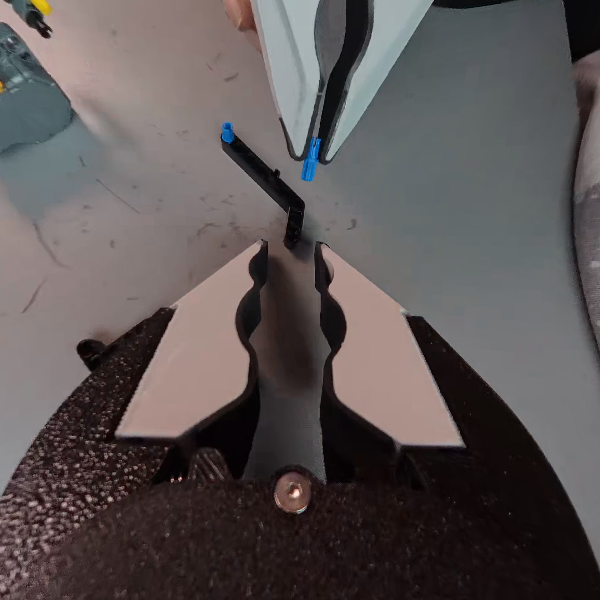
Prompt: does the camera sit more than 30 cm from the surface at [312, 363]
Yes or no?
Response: no

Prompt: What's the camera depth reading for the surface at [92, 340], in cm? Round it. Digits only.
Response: 13

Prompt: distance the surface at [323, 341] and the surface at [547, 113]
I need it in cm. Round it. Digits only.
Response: 19

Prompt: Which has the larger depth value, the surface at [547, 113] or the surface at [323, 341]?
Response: surface at [547, 113]

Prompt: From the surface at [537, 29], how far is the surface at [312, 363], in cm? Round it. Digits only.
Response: 25

